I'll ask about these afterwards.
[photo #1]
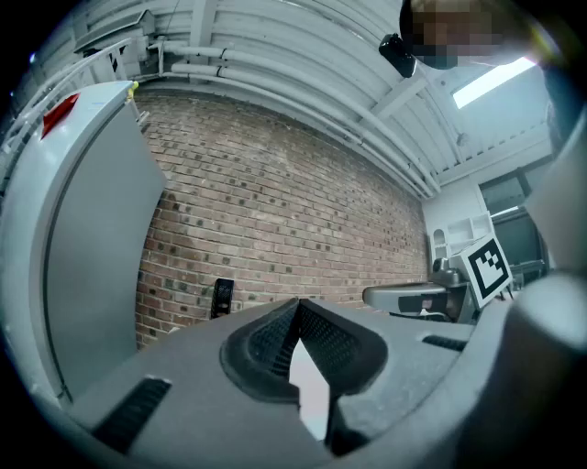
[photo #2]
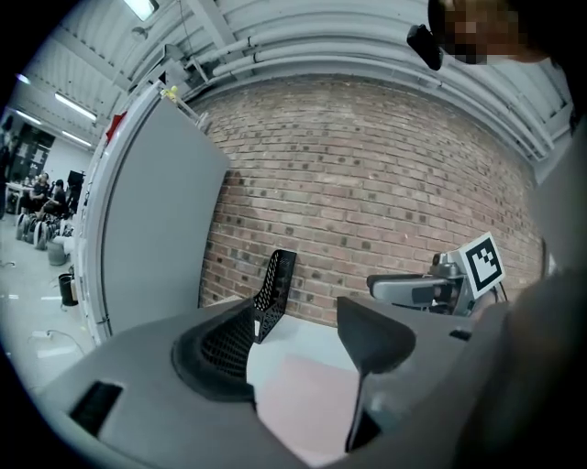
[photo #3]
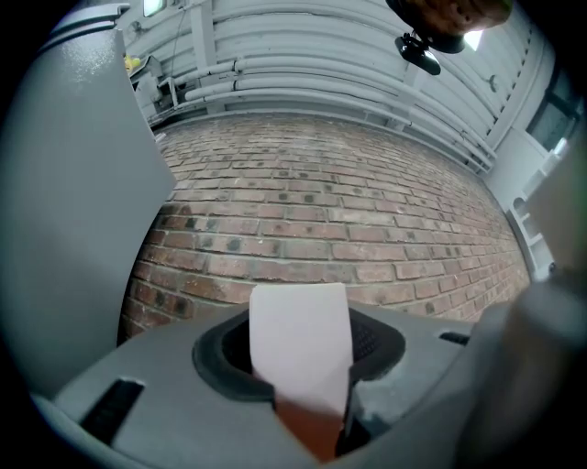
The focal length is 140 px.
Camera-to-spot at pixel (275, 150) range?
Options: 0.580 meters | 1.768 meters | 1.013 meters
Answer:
0.580 meters
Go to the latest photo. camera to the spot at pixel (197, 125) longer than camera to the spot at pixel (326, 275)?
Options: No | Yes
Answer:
Yes
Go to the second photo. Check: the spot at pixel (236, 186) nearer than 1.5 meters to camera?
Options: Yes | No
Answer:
Yes
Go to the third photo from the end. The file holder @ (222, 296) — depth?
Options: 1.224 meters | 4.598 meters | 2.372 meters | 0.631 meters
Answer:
0.631 meters
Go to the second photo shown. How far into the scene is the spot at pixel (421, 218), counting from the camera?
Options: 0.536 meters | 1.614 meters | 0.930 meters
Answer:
0.536 meters
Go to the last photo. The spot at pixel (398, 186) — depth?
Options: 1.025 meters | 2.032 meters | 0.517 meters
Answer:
0.517 meters
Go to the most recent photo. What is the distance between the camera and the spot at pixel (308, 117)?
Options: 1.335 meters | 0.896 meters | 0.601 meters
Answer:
0.896 meters
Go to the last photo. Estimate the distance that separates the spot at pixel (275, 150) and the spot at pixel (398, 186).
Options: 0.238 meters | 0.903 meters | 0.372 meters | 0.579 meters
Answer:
0.579 meters
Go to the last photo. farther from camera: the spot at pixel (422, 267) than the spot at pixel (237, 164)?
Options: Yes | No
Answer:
No
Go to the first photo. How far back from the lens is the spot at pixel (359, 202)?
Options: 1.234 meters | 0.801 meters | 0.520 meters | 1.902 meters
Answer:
1.234 meters
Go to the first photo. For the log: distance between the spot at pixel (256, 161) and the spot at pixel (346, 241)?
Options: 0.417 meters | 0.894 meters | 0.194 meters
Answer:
0.894 meters
